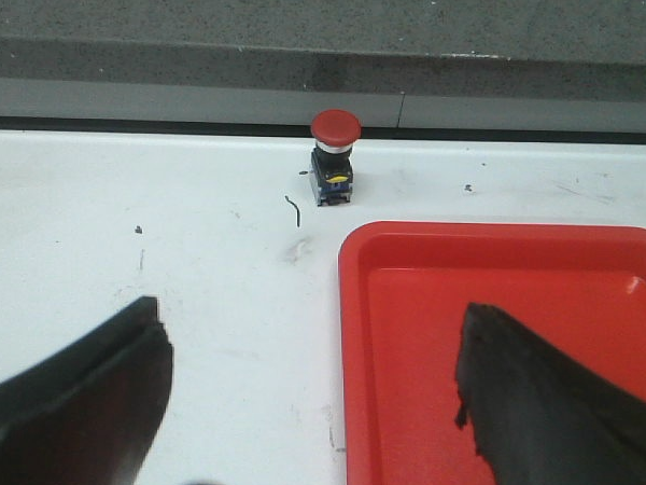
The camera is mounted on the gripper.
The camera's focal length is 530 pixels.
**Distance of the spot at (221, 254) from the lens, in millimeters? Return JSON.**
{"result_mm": 412}

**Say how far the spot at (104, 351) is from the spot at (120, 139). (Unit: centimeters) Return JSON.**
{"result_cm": 44.1}

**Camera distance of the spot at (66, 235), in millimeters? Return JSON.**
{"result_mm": 416}

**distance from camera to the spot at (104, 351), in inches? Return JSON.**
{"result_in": 3.3}

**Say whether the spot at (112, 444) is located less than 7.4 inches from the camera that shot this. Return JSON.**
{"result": true}

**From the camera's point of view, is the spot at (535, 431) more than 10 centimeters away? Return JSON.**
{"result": false}

